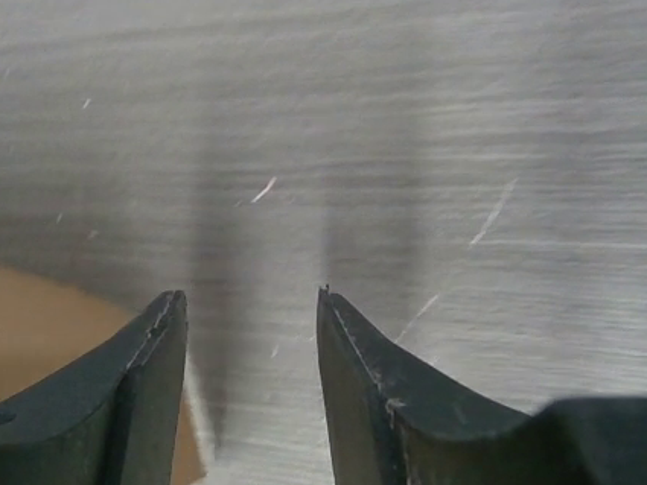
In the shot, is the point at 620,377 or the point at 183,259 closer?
the point at 620,377

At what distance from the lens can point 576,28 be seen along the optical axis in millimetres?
228

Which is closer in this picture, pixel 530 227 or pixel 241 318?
pixel 530 227

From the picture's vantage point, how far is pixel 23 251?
284mm

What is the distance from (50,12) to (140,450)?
0.265 m

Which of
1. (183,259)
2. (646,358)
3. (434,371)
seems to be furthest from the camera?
(183,259)

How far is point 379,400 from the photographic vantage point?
0.082m

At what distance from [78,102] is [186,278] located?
0.103 metres

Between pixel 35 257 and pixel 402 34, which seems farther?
pixel 35 257

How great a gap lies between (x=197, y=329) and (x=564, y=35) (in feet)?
0.614

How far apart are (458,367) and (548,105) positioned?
0.103 meters

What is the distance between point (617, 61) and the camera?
0.737 feet

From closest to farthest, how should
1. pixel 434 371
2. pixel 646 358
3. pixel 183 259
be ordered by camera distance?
pixel 434 371, pixel 646 358, pixel 183 259

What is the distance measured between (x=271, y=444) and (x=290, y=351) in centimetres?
4.0

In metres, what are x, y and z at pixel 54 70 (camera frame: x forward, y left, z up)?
(0.281, 0.134, 0.086)

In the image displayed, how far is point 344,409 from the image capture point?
4.03 inches

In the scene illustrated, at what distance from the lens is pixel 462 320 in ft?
0.774

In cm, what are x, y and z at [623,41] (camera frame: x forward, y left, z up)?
(22.4, -10.7, 7.2)

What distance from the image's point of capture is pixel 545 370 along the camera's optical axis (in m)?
0.229

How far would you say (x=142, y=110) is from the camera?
10.60 inches

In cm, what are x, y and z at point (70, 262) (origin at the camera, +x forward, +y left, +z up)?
(27.7, 12.2, -1.0)

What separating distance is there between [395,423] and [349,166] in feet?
0.601

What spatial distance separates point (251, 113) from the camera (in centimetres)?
25.7
